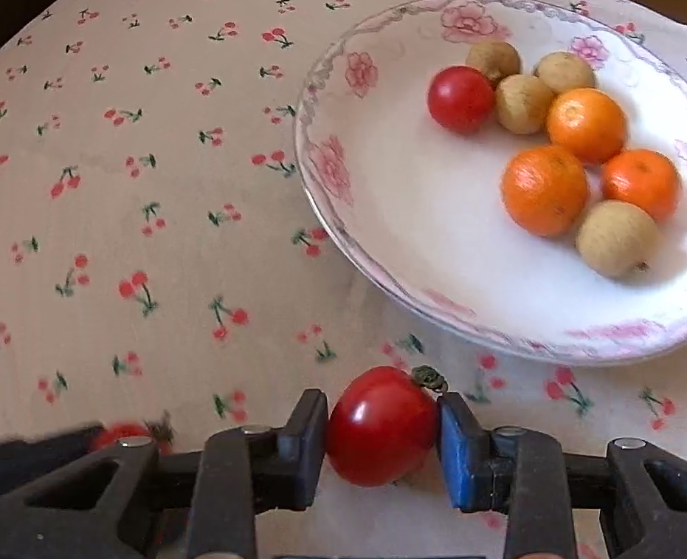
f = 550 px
How much distance separates the camera from the spot at column 415, row 514?
Answer:
6.4 inches
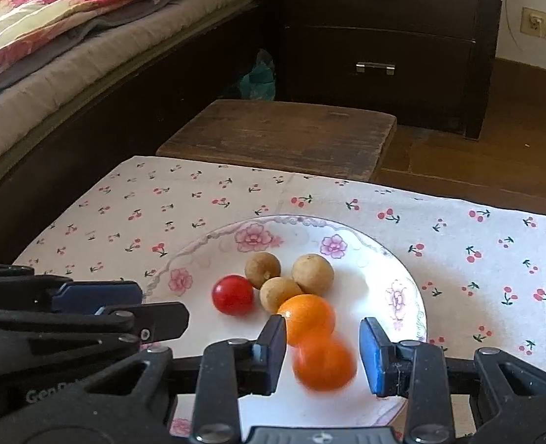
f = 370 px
How much distance separates the camera from the spot at column 544, row 38?
Answer:
32.4 inches
